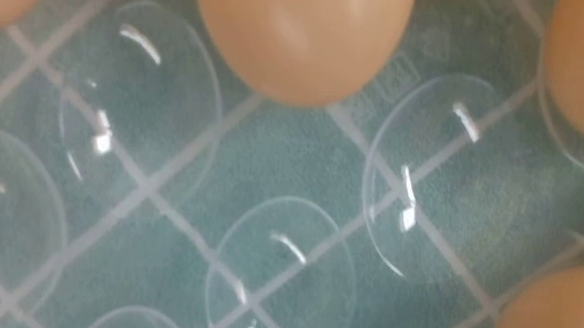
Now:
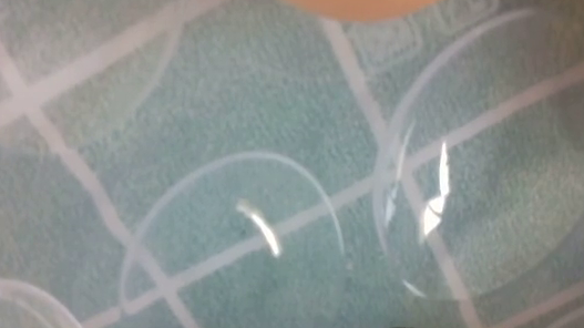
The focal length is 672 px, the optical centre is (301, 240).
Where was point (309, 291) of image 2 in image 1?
[350, 298]
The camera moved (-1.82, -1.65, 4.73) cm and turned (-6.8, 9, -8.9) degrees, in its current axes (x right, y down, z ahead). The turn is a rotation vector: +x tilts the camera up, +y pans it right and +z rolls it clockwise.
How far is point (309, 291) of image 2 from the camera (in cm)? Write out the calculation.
Same point in image 1: (350, 298)
Lens distortion: small
Without the rotation = (350, 298) rotated by (6.8, -9, 8.9) degrees = (241, 217)
Disparity in y = 217 - 291 = -74 px
Pixels from centre = 217 - 240 = -23 px
Depth = (focal length * move down - pixels from centre * move ahead) / disparity = (672 * (-1.65) - (-23) * 4.73) / (-74) = (-1108.8 - (-108.79)) / (-74) = -1000.01 / (-74) = 13.5 cm
